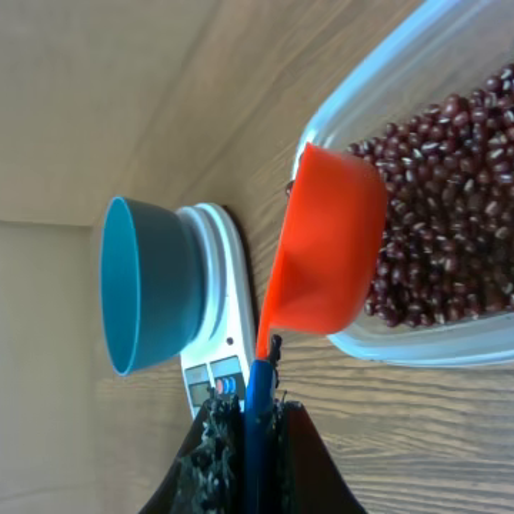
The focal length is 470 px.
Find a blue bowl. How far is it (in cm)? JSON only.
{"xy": [150, 283], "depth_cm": 36.9}
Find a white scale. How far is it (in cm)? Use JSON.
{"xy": [217, 356], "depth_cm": 43.2}
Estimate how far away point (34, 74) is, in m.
0.588
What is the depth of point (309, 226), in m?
0.134
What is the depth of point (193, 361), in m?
0.482
